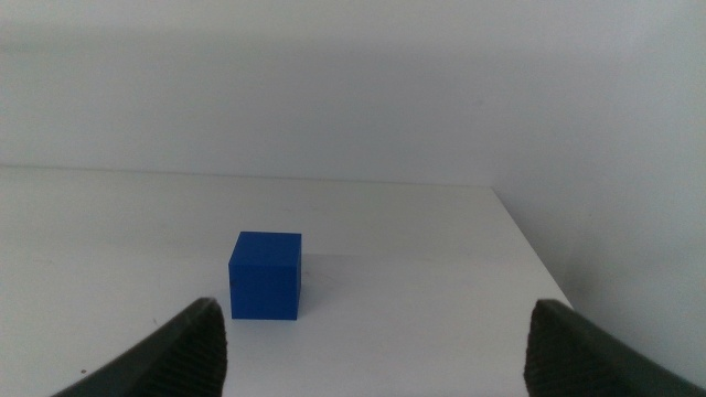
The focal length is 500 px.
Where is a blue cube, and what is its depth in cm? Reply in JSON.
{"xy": [266, 259], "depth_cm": 37.7}
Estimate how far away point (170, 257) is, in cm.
47.1
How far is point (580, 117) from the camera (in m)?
0.633
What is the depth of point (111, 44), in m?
0.591
